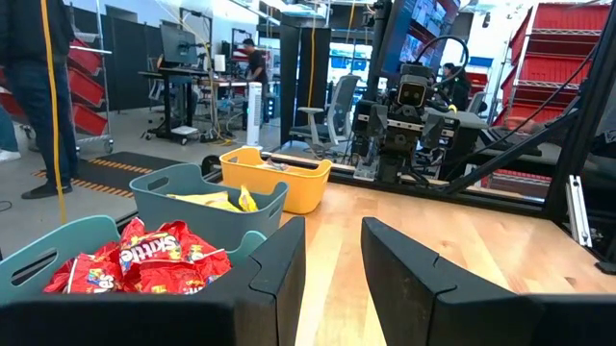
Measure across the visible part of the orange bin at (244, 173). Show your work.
True size ≈ 19.1 cm
Edge pixels: (223, 172), (324, 188)
Apparent size = √((324 - 223)² + (188 - 172)²) = 102 px
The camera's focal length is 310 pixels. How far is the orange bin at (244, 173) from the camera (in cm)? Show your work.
Depth = focal length · true size / apparent size = 310 · 19.1 / 102 = 58.0 cm
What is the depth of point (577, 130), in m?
0.644
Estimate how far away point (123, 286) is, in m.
0.253
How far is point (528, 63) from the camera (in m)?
2.182
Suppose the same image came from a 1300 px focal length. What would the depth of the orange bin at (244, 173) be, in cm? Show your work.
Depth = focal length · true size / apparent size = 1300 · 19.1 / 102 = 243.4 cm
